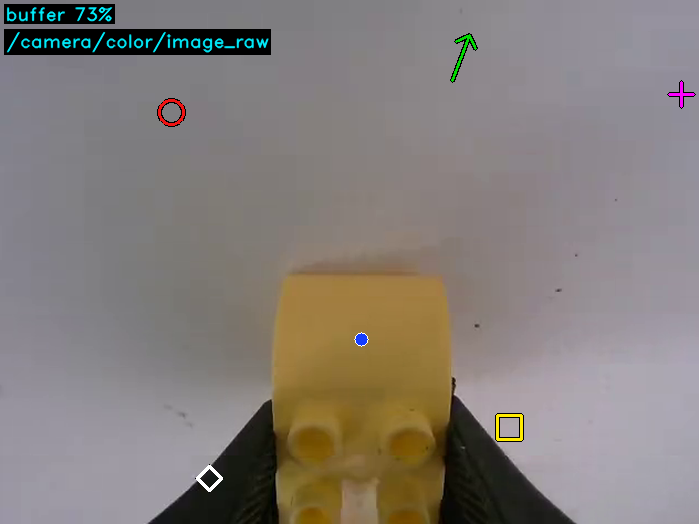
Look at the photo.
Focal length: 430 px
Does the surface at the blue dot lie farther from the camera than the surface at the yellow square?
nope

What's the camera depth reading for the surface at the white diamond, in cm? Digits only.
6.2

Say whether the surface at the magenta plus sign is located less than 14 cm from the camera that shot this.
yep

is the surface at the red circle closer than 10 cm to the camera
yep

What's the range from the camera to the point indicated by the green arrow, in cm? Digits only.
6.9

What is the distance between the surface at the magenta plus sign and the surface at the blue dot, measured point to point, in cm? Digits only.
7.7

